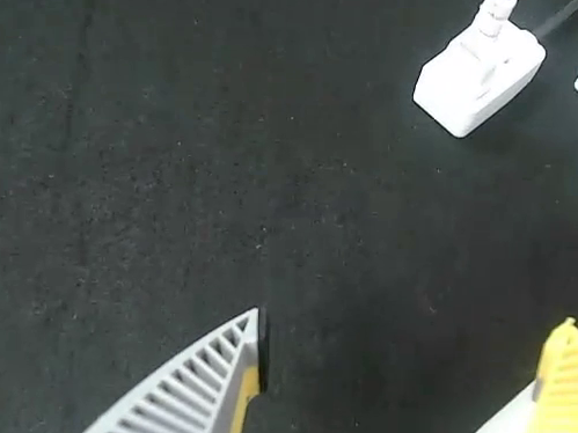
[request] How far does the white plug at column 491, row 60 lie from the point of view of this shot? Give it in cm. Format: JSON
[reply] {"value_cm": 20}
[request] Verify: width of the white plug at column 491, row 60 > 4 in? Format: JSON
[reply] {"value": false}
